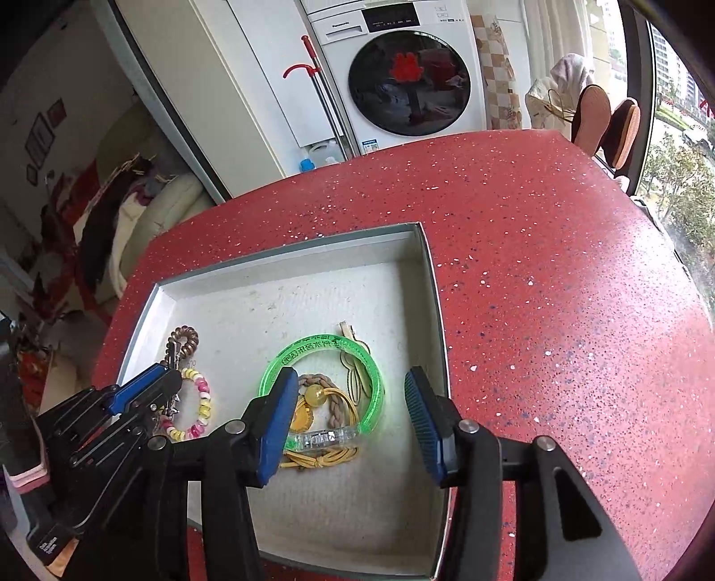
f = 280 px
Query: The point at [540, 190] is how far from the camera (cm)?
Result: Somewhere near 21.2 cm.
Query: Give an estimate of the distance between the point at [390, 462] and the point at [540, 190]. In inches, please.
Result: It comes to 10.9 in.
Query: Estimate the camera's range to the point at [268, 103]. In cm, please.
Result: 84.3 cm or so.
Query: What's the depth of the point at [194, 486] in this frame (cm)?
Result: The camera is 14.8 cm from the point at [194, 486].
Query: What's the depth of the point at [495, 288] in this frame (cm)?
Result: I'd say 17.4 cm.
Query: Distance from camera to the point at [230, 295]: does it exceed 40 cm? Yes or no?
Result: no
